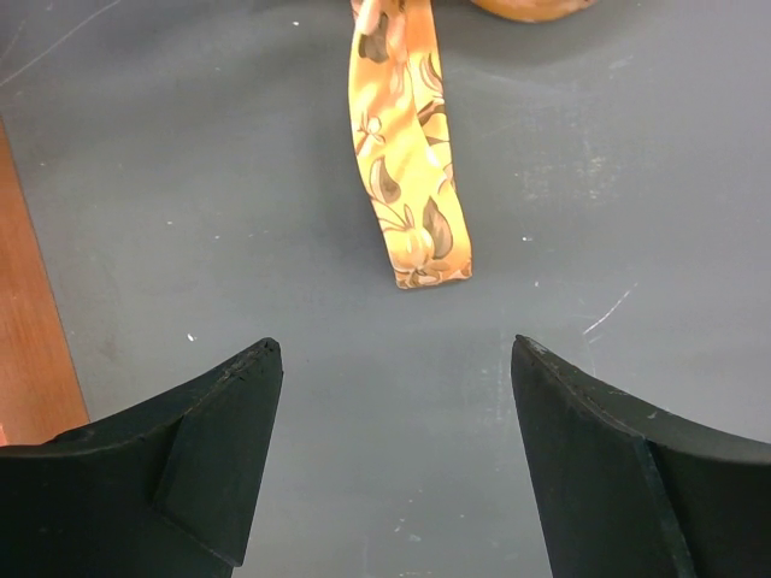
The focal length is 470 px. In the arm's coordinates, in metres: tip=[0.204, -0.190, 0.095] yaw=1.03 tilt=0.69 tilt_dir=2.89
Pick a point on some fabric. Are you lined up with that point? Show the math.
Fabric: at (400, 129)
Spot straight below the gripper: (436, 294)
Gap right in the image: about -0.012 m
Gap up in the image: about 0.074 m
Image right, in the arm's axes = (cos(yaw), sin(yaw)) = (cos(1.03), sin(1.03)) = (0.515, 0.857)
Image up, in the arm's axes = (-sin(yaw), cos(yaw)) = (-0.857, 0.515)
Move = gap right * image right + gap up * image up = -0.012 * (0.515, 0.857) + 0.074 * (-0.857, 0.515) = (-0.070, 0.028) m
New position = tip + move = (0.204, -0.190) + (-0.070, 0.028) = (0.134, -0.162) m
Distance to move = sqrt((-0.070)^2 + 0.028^2) = 0.075 m
Lined up (within 0.02 m)? 0.075 >= 0.02, so no
